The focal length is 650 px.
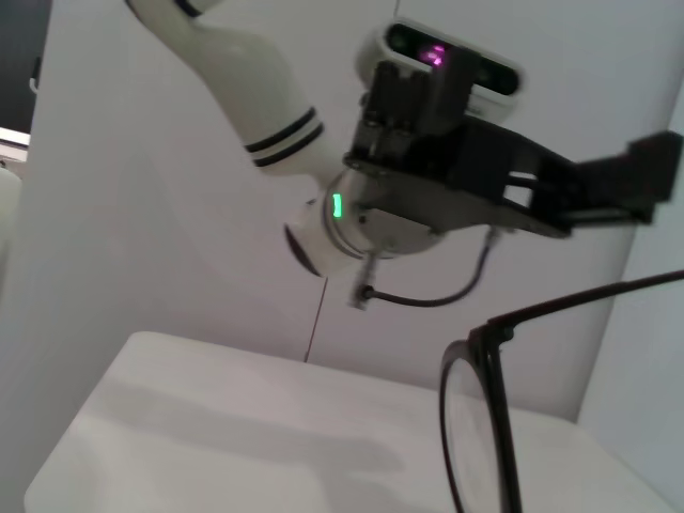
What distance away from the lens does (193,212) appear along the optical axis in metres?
0.788

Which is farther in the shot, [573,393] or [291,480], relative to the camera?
[573,393]

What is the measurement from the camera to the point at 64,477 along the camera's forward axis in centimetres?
43.6

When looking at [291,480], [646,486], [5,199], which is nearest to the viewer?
[291,480]

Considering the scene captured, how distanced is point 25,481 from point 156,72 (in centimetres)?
54.0

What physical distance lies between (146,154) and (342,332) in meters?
0.323

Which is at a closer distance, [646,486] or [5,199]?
[646,486]

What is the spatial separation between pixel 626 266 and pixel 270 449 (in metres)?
0.505

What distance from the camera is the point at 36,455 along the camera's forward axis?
2.709 feet

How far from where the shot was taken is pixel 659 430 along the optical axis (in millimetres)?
681

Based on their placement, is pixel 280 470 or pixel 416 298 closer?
pixel 280 470

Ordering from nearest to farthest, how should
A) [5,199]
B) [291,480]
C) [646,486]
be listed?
1. [291,480]
2. [646,486]
3. [5,199]

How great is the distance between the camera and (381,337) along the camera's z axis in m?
0.826

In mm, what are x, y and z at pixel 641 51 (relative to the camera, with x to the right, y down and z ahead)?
(351, -249, 785)

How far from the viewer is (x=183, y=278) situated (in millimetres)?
800

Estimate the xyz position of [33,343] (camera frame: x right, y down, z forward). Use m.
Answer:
(-0.388, 0.104, 0.803)

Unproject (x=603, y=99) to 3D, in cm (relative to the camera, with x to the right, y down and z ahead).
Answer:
(30.8, -19.3, 79.2)

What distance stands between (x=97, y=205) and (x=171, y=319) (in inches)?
6.39

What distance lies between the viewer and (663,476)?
2.174 feet

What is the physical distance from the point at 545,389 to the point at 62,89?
2.281 ft

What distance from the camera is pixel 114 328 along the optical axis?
2.640ft

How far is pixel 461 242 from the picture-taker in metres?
0.810

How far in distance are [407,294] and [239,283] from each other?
0.211m
